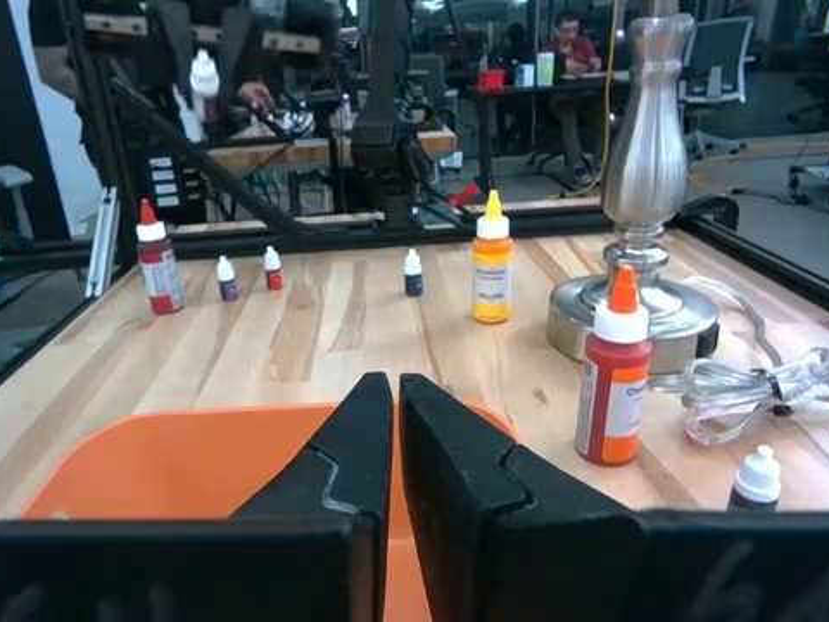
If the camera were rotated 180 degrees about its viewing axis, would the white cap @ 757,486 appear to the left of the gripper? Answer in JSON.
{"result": "yes"}
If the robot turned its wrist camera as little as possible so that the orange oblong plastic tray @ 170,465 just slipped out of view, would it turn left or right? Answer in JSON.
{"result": "right"}
